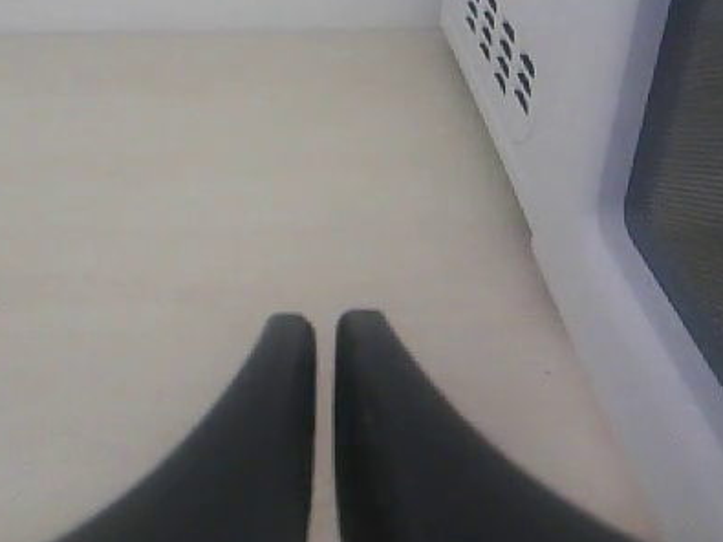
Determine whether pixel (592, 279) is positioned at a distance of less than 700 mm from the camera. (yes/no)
Yes.

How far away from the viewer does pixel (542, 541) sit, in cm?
6.7 cm.

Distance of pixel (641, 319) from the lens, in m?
0.323 m.

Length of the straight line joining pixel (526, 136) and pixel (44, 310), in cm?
23.8 cm.

